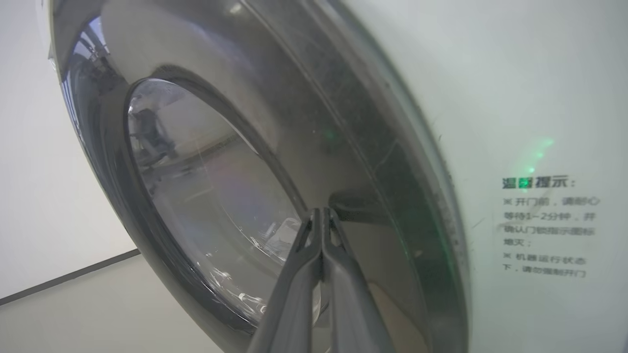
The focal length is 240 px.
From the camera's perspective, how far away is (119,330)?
760mm

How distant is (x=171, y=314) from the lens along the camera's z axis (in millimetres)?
763

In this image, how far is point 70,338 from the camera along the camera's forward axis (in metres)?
0.769

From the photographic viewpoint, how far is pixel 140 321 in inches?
30.46

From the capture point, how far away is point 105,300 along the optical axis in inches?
36.79

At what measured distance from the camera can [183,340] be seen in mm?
664

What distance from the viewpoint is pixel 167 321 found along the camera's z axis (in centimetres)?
74.6

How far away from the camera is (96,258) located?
3.772ft

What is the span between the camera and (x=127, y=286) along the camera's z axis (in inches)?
38.62
